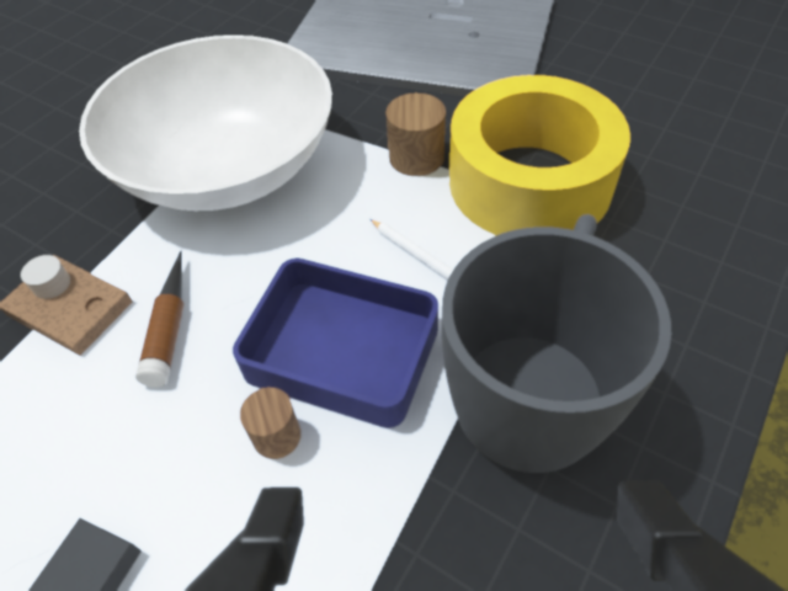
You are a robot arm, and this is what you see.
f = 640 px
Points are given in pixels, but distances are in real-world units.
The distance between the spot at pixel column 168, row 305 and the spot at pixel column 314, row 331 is 3.4 inches.
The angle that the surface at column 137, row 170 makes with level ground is 44°.
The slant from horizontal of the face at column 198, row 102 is 44°.
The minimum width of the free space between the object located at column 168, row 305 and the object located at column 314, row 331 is 1.6 inches.
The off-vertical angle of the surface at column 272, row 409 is 90°.
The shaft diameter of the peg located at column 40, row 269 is 0.9 inches.
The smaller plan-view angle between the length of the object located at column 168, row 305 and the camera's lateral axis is 89°.
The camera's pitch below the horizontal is 53°.
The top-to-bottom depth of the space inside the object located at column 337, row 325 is 0.9 inches.
